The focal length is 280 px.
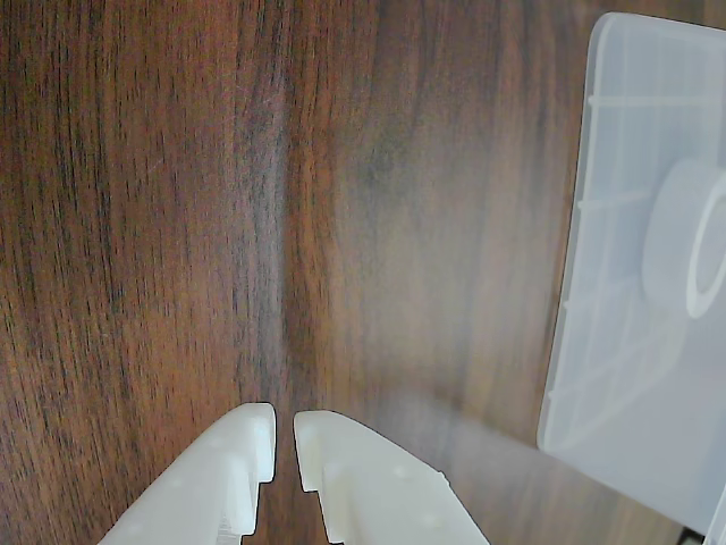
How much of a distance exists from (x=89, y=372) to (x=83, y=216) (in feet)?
0.20

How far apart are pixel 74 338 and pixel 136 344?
21mm

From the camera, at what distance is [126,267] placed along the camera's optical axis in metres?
0.11

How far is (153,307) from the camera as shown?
11.5 cm

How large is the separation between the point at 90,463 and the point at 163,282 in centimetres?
8.5

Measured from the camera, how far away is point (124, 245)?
0.353ft

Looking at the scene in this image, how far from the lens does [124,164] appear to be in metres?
0.10

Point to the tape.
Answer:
(672, 243)

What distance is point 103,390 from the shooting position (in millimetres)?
114

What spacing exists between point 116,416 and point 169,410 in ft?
0.06

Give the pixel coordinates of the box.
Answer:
(613, 227)

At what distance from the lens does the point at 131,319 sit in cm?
11.3

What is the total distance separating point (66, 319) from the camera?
0.10 m

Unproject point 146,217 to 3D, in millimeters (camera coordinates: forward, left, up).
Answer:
(108, 81, 21)

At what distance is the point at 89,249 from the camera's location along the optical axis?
10.4cm

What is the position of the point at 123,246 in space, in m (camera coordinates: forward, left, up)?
(0.107, 0.089, 0.010)
